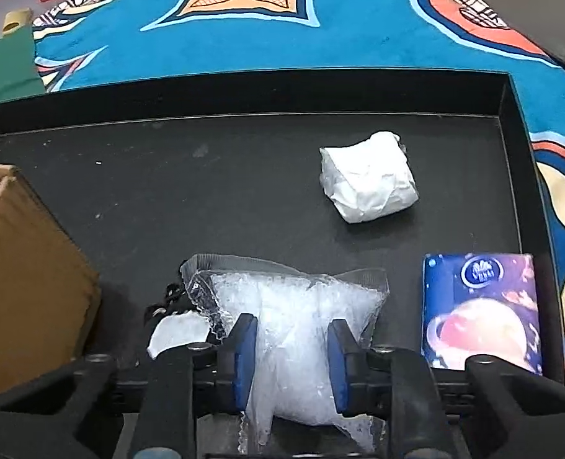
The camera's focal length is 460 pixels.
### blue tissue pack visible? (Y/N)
Y.

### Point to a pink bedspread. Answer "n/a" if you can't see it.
n/a

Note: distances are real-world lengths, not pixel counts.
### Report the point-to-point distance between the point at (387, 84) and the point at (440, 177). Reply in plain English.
About 6.7 cm, straight-line.

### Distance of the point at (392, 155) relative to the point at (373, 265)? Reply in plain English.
Around 5.5 cm, point to point.

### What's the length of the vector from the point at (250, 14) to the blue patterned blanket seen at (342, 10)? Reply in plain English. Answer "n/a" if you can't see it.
Looks like 9.0 cm.

